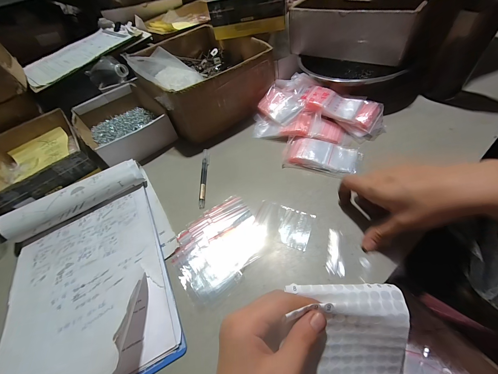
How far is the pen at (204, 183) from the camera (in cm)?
40.6
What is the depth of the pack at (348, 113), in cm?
42.8
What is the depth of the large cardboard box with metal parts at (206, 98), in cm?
55.1
